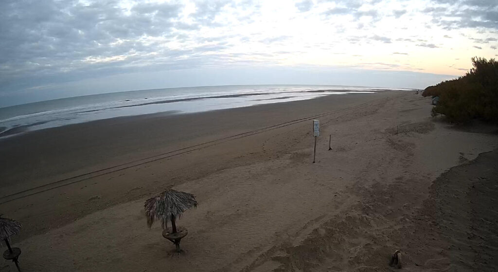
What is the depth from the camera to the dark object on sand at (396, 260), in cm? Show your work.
Edges: (397, 249), (397, 268)
Actual size across the line of sight ~ 33.6 cm
Size in pixels = 268 - 249 = 19 px
Focal length ~ 260 px
Depth = focal length * actual size / size in pixels = 260 * 33.6 / 19 = 459.8 cm
